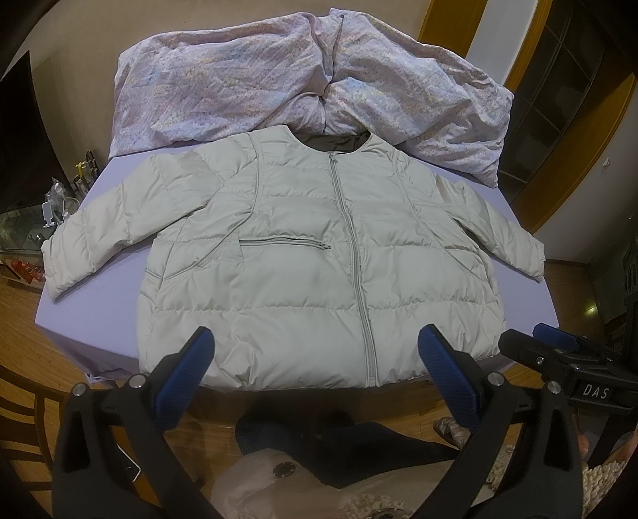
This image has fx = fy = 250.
Operator: Based on this photo, what's the distance between the spot at column 280, row 194 and the spot at column 348, row 193, in m? No need to be exact. Format: JSON
Robot: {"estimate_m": 0.12}
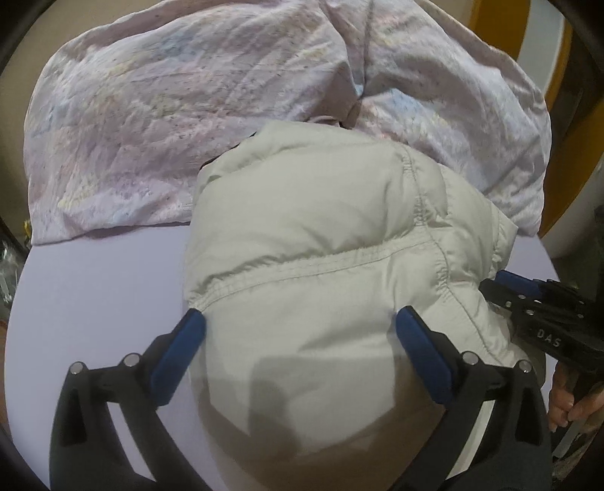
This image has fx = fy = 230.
Operator: Based on this photo, what's the distance between the spot at column 134, row 212 and the spot at column 421, row 87, in m? No need to be exact. Format: JSON
Robot: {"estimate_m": 0.42}
